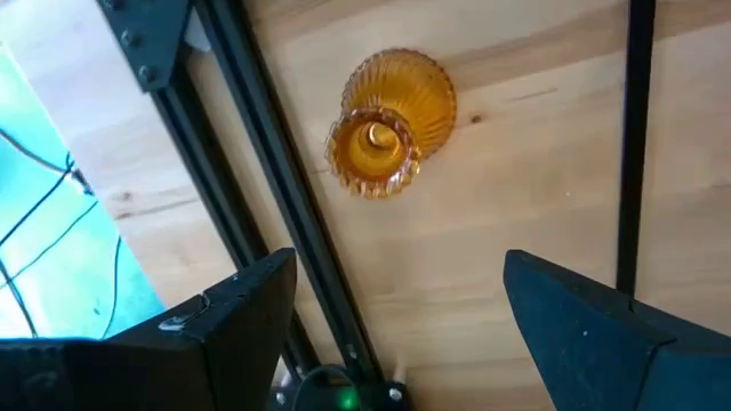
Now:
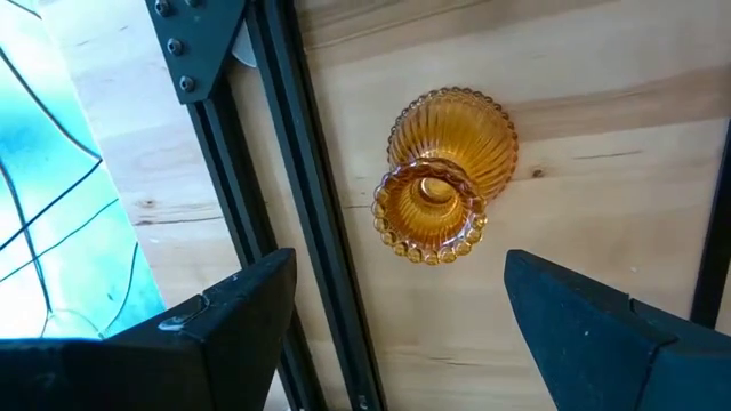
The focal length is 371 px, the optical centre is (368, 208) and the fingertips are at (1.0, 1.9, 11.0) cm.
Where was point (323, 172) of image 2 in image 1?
[287, 144]
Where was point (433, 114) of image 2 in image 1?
[374, 74]
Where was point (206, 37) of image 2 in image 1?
[158, 25]
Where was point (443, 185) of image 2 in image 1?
[387, 132]
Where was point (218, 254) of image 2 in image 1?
[200, 236]
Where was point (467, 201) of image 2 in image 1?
[402, 138]
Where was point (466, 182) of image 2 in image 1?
[401, 123]
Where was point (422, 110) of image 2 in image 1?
[365, 72]
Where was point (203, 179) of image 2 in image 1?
[176, 166]
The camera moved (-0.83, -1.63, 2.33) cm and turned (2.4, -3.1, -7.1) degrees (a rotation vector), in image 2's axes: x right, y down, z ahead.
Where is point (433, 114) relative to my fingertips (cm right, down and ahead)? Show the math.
In image 1: (374, 74)
Lens distortion: small
With the camera's turn undone = (374, 74) rotated by (-2.4, 3.1, 7.1) degrees = (409, 94)
Shift in x = 409 - 433 = -24 px
Pixels from centre = 409 - 368 = 41 px
Depth = (focal length * move right - pixels from centre * move ahead) / shift = (371 * (-0.83) - 41 * 2.33) / (-24) = (-307.93 - 95.53) / (-24) = -403.46 / (-24) = 16.8 cm
Right of the camera = (x - centre x) * depth / focal length = (433 - 368) * 16.8 / 371 = 2.9 cm
Down from the camera = (y - centre y) * depth / focal length = (114 - 208) * 16.8 / 371 = -4.3 cm
Offset = (right, down, depth) - fingertips = (2.9, -4.3, 16.8) - (1.0, 1.9, 11.0) = (1.9, -6.2, 5.8) cm
Between the fingers? no
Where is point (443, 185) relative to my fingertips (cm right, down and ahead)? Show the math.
In image 1: (387, 132)
Lens distortion: small
With the camera's turn undone = (387, 132) rotated by (-2.4, 3.1, 7.1) degrees = (415, 152)
Shift in y = 152 - 185 = -33 px
Pixels from centre = 152 - 208 = -56 px
Depth = (focal length * move down - pixels from centre * move ahead) / shift = (371 * (-1.63) - (-56) * 2.33) / (-33) = (-604.73 - (-130.48)) / (-33) = -474.25 / (-33) = 14.4 cm
Right of the camera = (x - centre x) * depth / focal length = (443 - 368) * 14.4 / 371 = 2.9 cm
Down from the camera = (y - centre y) * depth / focal length = (185 - 208) * 14.4 / 371 = -0.9 cm
Offset = (right, down, depth) - fingertips = (2.9, -0.9, 14.4) - (1.0, 1.9, 11.0) = (1.9, -2.8, 3.4) cm
Between the fingers? no
